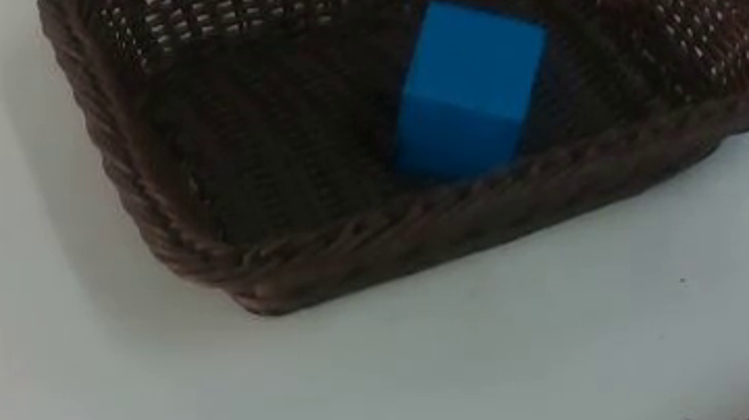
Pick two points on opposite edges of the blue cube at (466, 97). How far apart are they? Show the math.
Actual size ≈ 4.9 cm
Endpoints: (406, 82), (527, 112)
Apparent size = sqrt((527 - 406)^2 + (112 - 82)^2) = 125 px
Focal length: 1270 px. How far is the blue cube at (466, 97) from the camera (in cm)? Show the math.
Distance = focal length * actual size / apparent size = 1270 * 4.9 / 125 = 49.8 cm
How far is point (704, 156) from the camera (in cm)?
56.6
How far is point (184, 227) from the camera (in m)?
0.455
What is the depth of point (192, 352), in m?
0.515
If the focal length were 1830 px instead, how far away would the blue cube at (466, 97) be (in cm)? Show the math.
Distance = focal length * actual size / apparent size = 1830 * 4.9 / 125 = 71.7 cm
